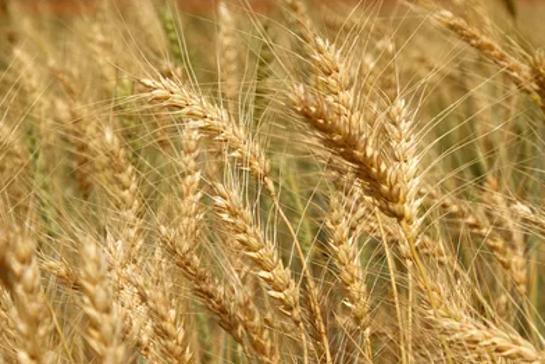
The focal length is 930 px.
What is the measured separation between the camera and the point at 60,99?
283 cm

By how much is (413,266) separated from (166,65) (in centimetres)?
68

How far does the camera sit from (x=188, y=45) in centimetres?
396

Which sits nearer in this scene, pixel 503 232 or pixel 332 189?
pixel 332 189

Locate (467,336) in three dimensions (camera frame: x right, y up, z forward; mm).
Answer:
(255, -202, 1219)

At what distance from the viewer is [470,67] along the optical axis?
3.61 meters

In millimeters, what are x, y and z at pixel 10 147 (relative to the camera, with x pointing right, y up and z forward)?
(-628, 82, 2236)

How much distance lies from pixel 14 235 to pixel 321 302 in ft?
2.57

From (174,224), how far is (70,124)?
0.49m

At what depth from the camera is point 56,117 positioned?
8.82ft

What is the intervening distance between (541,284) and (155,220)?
65.5 inches

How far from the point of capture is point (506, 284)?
218cm

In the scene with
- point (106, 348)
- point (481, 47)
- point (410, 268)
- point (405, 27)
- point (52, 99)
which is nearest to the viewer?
point (106, 348)

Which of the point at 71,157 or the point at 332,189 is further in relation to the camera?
the point at 71,157

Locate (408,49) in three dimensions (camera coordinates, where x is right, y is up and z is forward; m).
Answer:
(0.49, 0.48, 3.34)

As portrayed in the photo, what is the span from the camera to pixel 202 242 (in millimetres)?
1829

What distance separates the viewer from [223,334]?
2.24 meters

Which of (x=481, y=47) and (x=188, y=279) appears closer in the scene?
(x=188, y=279)

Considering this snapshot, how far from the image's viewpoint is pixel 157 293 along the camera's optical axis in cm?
138

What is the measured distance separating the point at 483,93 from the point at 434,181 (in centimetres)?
76

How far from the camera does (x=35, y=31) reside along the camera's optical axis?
403 centimetres

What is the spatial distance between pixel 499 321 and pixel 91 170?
1.25m

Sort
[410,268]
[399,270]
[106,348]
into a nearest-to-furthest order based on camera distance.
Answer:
[106,348] < [410,268] < [399,270]
